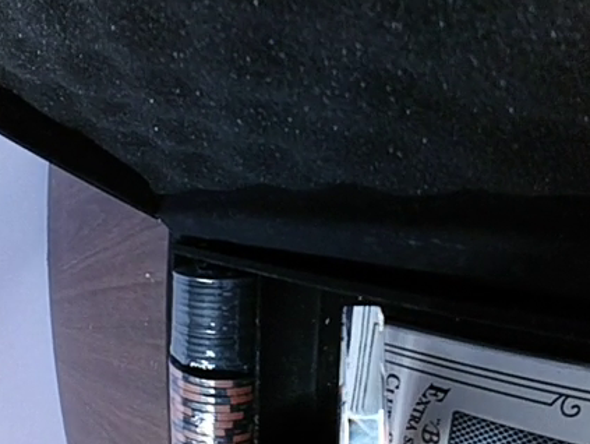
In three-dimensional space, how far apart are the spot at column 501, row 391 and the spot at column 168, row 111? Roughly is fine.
106 mm.
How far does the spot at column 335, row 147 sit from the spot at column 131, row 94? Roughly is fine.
55 mm.
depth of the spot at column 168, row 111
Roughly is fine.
116 mm.
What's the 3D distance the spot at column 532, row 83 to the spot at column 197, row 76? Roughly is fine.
64 mm.
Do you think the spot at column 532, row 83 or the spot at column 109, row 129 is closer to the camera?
The spot at column 532, row 83.
